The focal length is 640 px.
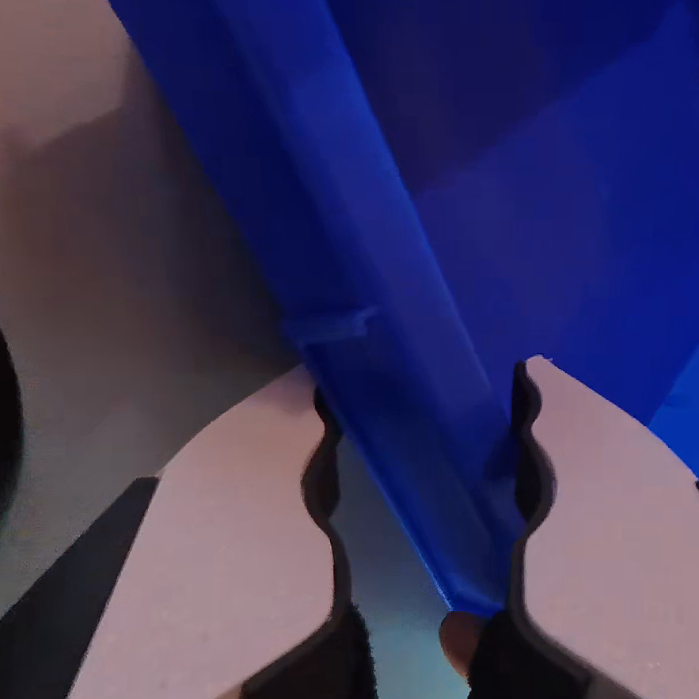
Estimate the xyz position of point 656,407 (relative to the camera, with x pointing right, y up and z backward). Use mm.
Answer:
(125, -24, -240)

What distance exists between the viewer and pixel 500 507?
0.11m

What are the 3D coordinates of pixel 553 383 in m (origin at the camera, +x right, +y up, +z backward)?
(0.038, -0.007, -0.112)

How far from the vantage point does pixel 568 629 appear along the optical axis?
6.6cm

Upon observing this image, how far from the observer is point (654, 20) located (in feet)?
0.78

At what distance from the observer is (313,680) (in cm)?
7.0

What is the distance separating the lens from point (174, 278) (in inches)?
5.10

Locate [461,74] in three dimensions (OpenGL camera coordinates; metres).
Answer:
(0.032, 0.071, -0.173)

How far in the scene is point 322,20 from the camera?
0.290 ft

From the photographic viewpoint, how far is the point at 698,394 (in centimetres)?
23.8

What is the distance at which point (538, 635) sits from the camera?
66 millimetres

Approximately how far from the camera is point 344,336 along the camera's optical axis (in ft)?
0.33
